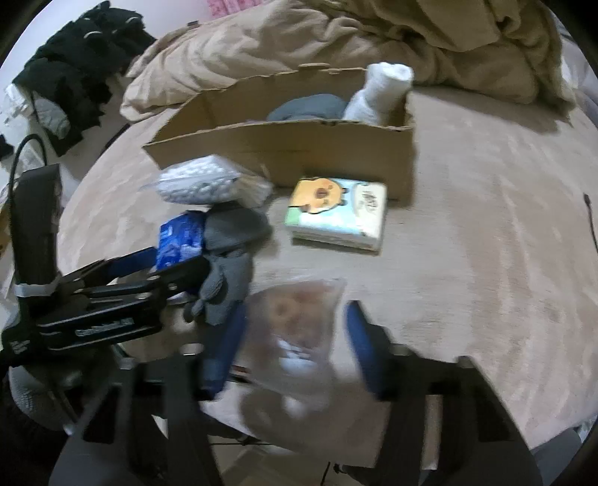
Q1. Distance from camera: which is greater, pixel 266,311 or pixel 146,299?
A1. Pixel 266,311

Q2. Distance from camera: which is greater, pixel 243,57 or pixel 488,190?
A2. Pixel 243,57

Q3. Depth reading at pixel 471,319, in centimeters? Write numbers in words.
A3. Eleven centimetres

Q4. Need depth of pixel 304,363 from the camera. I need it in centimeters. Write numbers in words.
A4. Thirteen centimetres

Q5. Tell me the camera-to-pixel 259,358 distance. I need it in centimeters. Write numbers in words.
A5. Fourteen centimetres

